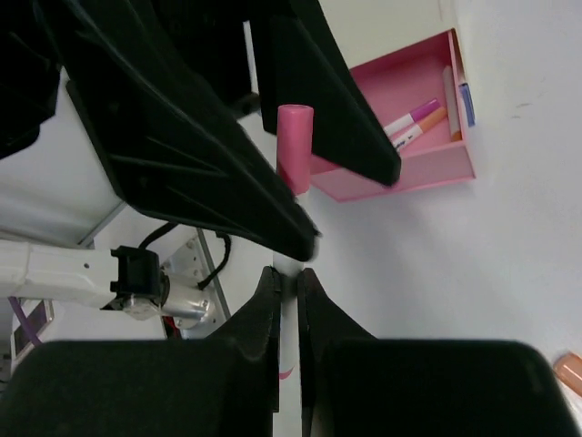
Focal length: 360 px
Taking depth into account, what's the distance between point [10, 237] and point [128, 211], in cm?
25.3 cm
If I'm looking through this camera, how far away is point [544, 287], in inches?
Approximately 13.8 in.
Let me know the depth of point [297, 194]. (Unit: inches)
Maybe 5.1 in.
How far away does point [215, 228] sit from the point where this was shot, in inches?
Maybe 4.9 in.
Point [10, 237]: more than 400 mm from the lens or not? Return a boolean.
True
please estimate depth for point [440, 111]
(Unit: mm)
Roughly 368 mm.
